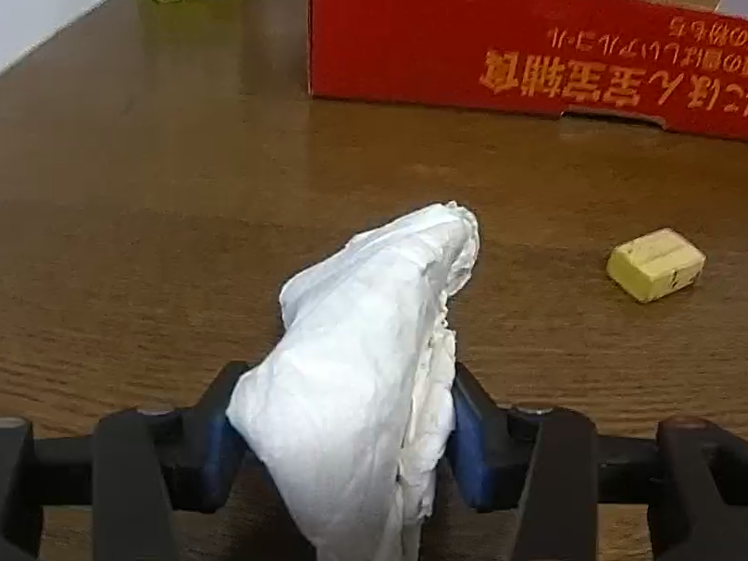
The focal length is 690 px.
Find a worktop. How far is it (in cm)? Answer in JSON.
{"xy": [72, 241], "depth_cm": 24.5}
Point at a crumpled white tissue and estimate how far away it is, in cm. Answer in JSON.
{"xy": [370, 370], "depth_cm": 11.8}
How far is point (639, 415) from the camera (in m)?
0.179
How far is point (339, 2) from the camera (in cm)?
32.4
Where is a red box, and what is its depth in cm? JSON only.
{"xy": [583, 65], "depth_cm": 33.0}
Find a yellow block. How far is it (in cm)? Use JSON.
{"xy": [656, 263], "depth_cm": 22.3}
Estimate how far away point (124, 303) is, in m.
0.217
